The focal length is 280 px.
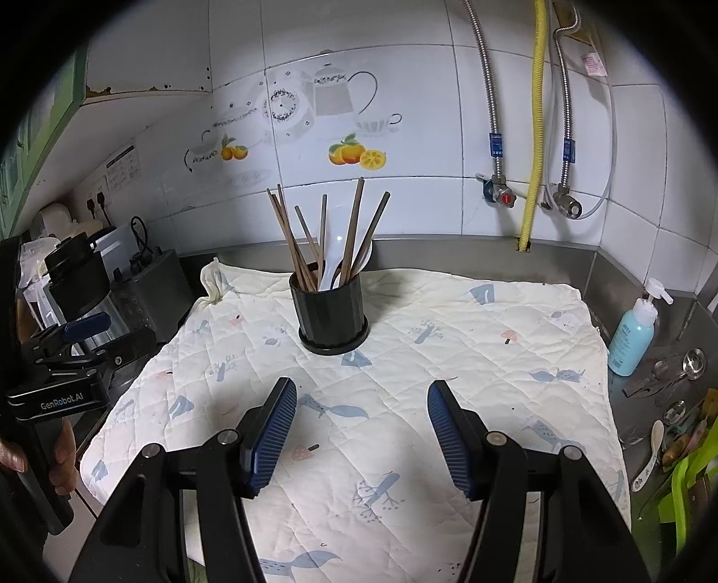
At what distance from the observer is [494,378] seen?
33.4 centimetres

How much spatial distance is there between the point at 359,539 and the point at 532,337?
0.375 m

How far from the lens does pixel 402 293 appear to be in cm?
50.3

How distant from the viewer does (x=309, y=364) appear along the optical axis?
0.400 m

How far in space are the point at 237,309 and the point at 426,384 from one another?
412 mm

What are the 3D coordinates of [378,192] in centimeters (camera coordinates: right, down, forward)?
(3.3, -20.8, 45.6)

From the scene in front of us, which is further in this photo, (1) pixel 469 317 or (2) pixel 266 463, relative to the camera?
(1) pixel 469 317

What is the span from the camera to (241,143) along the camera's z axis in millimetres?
426

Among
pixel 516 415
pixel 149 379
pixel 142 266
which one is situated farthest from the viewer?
pixel 142 266

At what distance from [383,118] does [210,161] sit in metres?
0.359

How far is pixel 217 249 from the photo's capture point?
55.8 centimetres

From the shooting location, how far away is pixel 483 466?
6.6 cm

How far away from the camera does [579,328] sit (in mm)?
360

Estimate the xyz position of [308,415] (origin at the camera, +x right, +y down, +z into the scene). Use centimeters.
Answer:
(-6.4, 13.2, 32.3)

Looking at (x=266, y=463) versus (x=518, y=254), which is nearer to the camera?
(x=266, y=463)

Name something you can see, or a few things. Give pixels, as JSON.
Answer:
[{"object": "blue soap bottle", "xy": [634, 334]}]

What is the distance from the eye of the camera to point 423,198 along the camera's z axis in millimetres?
448

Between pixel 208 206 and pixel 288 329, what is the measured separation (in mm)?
340
